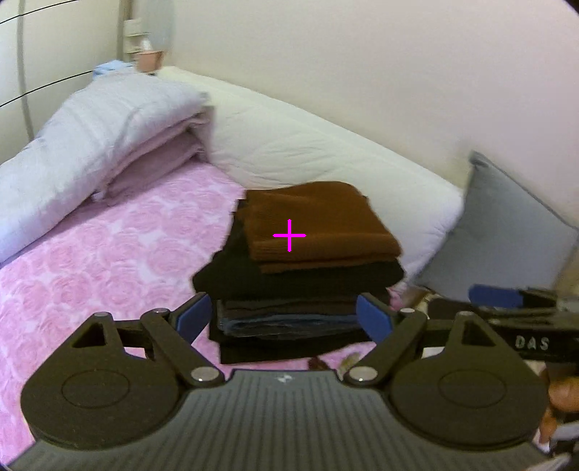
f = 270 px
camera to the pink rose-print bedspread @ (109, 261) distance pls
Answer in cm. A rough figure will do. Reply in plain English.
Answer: The pink rose-print bedspread @ (109, 261) sits about 57 cm away.
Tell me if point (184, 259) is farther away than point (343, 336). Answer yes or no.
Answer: yes
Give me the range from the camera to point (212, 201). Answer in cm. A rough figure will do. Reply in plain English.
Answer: Approximately 79 cm.
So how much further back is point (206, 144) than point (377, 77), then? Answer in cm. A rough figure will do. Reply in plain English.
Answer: 19 cm, approximately.
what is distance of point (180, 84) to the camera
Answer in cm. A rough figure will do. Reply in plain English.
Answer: 75 cm, roughly.
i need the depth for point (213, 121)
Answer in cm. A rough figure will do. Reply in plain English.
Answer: Point (213, 121) sits about 84 cm away.
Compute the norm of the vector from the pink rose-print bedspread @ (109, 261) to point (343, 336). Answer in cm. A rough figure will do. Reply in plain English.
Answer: My estimate is 57 cm.
